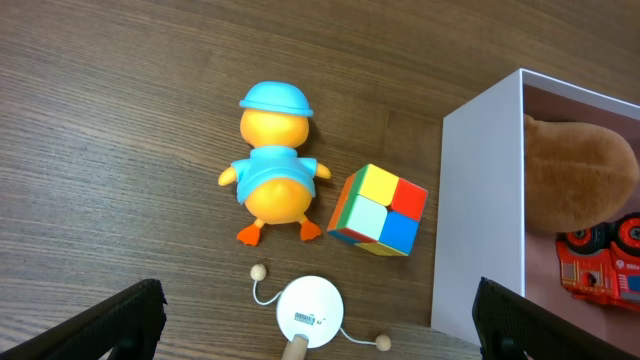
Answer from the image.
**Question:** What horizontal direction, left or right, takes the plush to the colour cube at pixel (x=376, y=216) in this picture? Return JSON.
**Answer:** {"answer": "left"}

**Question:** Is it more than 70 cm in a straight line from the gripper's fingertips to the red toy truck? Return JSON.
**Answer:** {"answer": false}

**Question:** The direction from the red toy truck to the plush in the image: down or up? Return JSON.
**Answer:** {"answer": "up"}

